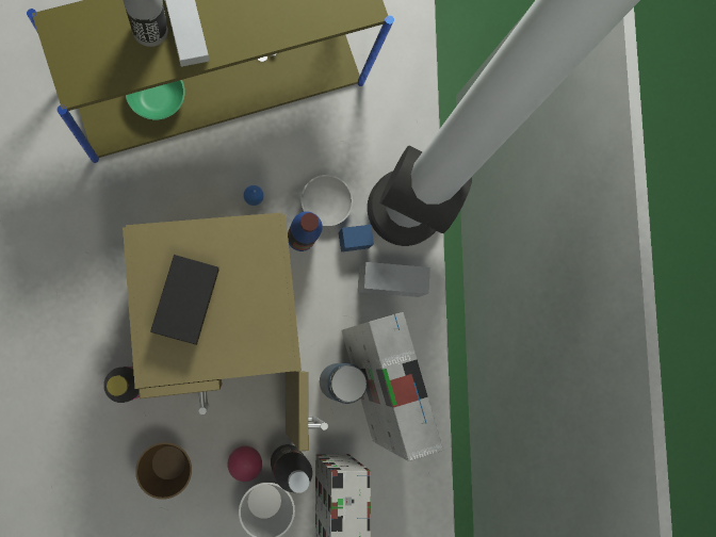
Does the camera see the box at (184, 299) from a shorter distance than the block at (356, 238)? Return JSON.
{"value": true}

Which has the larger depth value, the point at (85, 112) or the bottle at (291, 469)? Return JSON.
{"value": "point at (85, 112)"}

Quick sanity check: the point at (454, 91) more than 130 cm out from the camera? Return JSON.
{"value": true}

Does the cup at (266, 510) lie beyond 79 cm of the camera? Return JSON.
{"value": true}

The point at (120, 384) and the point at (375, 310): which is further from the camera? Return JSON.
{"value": "point at (375, 310)"}

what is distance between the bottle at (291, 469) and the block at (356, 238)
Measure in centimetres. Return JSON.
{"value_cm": 43}

